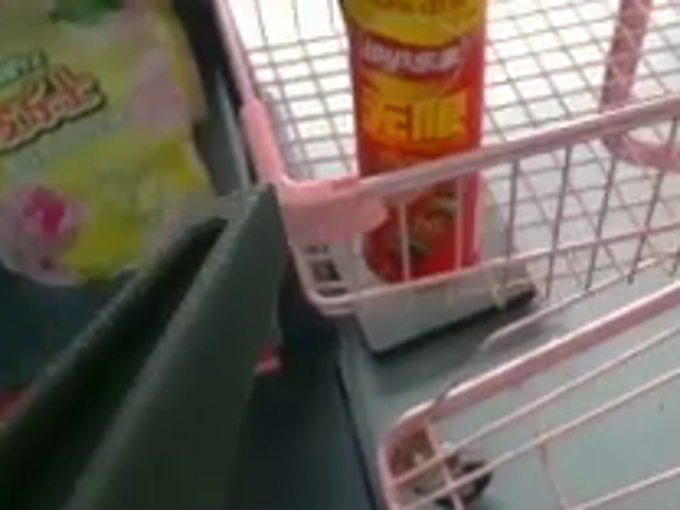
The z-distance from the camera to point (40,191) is 748mm.
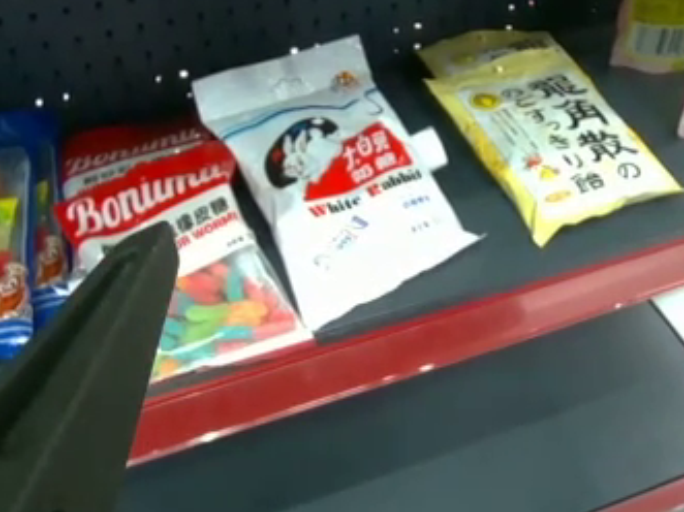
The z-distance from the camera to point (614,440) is 790mm.
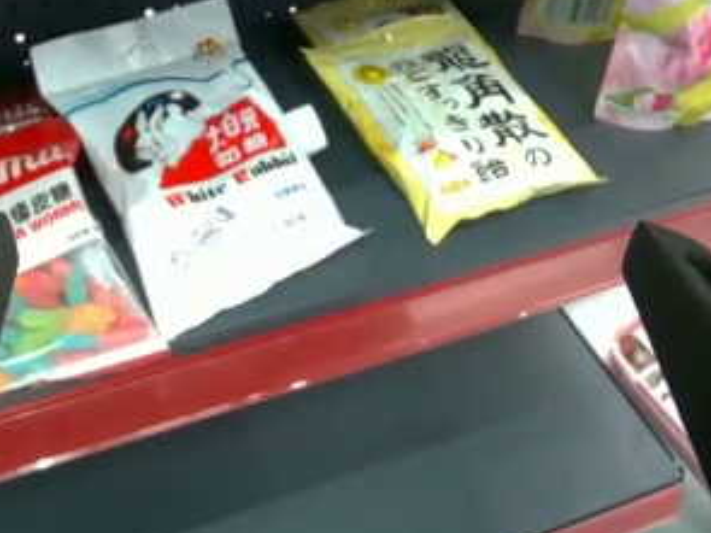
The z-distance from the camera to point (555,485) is 840mm.
